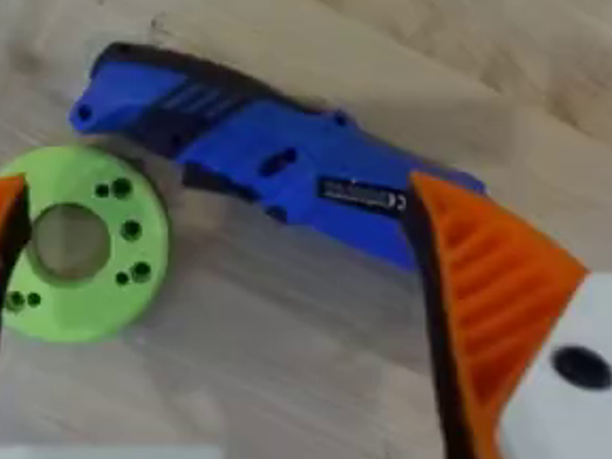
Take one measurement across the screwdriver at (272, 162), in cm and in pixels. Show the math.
Real size ≈ 4.6 cm
Edge pixels: (256, 204), (297, 103)
Apparent size = sqrt((297 - 256)^2 + (204 - 103)^2) = 109 px
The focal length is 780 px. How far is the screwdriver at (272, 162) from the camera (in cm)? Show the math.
Distance from the camera = focal length * real size / apparent size = 780 * 4.6 / 109 = 32.9 cm
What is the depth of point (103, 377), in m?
0.37
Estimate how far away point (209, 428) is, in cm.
36.9
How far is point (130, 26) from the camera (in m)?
0.36
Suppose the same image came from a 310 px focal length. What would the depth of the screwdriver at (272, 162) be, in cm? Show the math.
Distance from the camera = focal length * real size / apparent size = 310 * 4.6 / 109 = 13.1 cm
